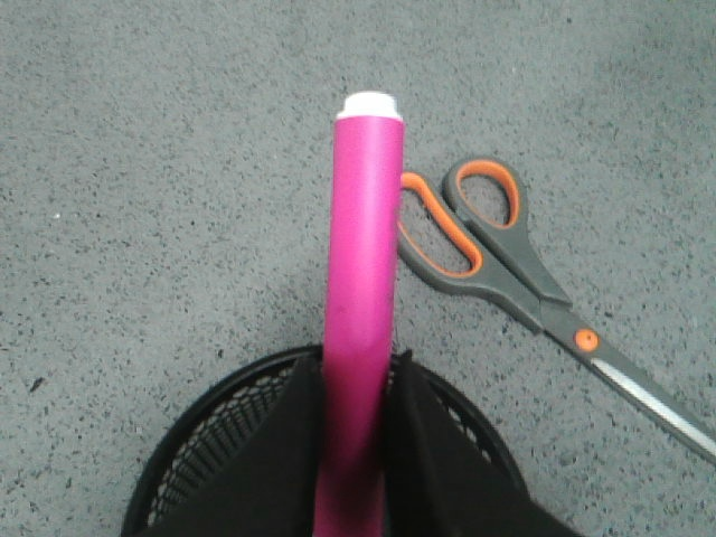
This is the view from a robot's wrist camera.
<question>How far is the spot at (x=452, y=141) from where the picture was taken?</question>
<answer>0.310 metres</answer>
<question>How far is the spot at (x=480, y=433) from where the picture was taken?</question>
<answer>0.134 metres</answer>
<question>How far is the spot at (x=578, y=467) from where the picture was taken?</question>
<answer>0.222 metres</answer>
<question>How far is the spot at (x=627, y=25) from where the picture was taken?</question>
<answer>0.375 metres</answer>
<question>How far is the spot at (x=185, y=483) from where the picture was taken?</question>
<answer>0.131 metres</answer>
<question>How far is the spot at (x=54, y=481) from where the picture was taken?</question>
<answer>0.207 metres</answer>
